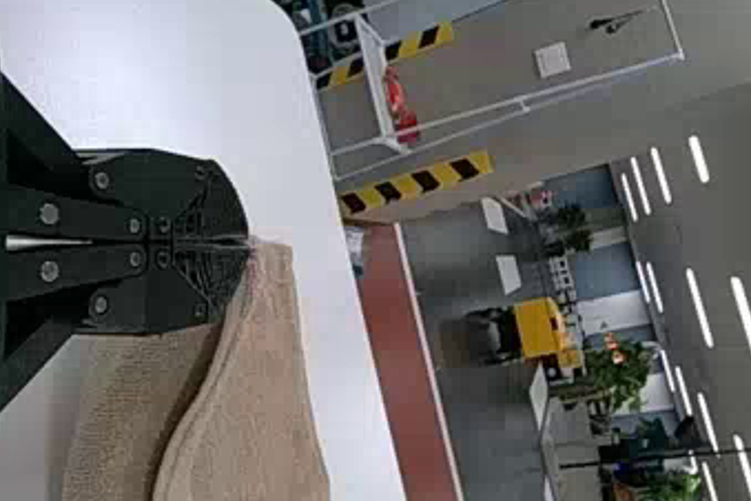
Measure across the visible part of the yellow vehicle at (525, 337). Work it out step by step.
Actual span ≈ 53.8 cm
Edge pixels: (525, 302), (525, 358)
Apparent span = 358 - 302 = 56 px
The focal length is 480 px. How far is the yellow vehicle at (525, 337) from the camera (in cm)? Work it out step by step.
Depth = focal length × actual span / apparent span = 480 × 53.8 / 56 = 461.1 cm
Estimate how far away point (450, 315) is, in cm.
397.6
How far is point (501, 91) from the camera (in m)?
2.085
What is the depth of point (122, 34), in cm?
34.9
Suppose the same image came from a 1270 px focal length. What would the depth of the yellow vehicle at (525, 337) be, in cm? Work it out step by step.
Depth = focal length × actual span / apparent span = 1270 × 53.8 / 56 = 1220.1 cm
